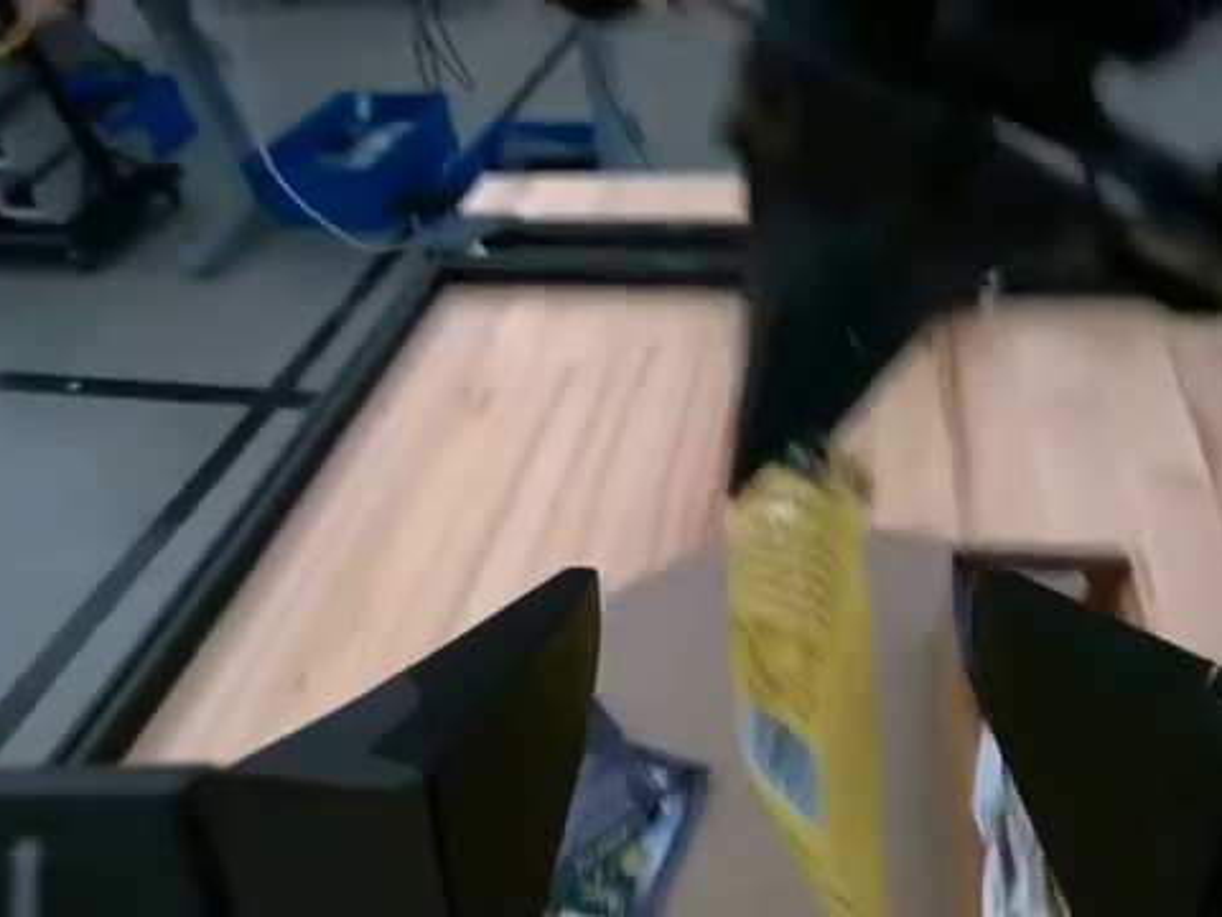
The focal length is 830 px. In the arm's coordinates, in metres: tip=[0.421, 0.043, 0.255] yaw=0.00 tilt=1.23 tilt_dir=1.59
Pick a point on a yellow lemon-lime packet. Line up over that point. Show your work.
Yellow lemon-lime packet: at (800, 607)
Where the gripper would land: (794, 783)
Gap right in the image: about 0.002 m
Gap up in the image: about 0.019 m
Image right, in the arm's axes = (cos(yaw), sin(yaw)) = (cos(0.00), sin(0.00)) = (1.000, 0.000)
Image up, in the arm's axes = (-sin(yaw), cos(yaw)) = (0.000, 1.000)
Move = gap right * image right + gap up * image up = 0.002 * (1.000, 0.000) + 0.019 * (0.000, 1.000) = (0.002, 0.019) m
New position = tip + move = (0.421, 0.043) + (0.002, 0.019) = (0.423, 0.062) m
Distance to move = sqrt(0.002^2 + 0.019^2) = 0.019 m
Already lined up (within 0.02 m)? 0.019 < 0.02, so yes
